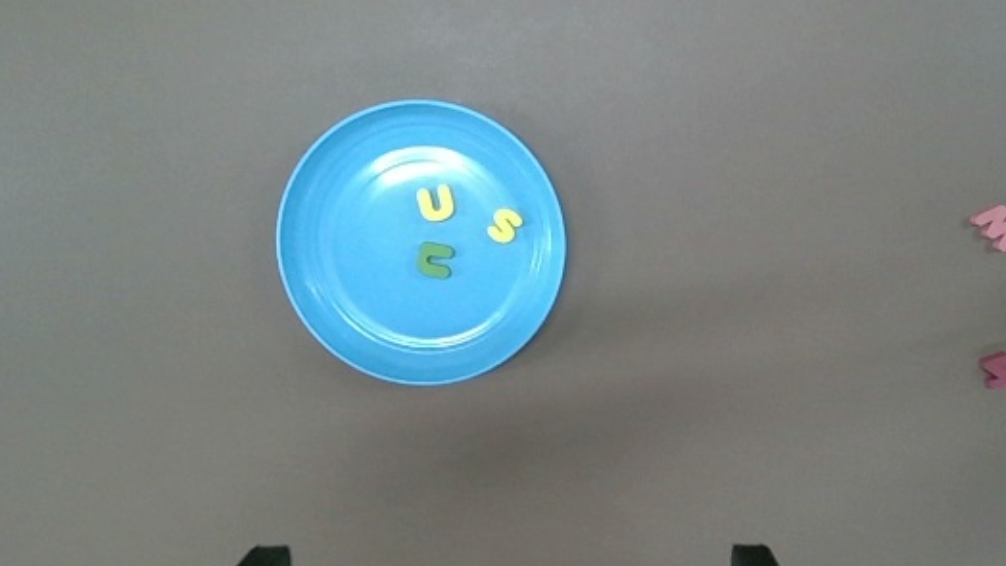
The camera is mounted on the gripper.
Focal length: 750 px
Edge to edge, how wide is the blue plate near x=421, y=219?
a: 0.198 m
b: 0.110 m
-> a
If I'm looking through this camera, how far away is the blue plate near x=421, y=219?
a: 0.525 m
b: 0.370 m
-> a
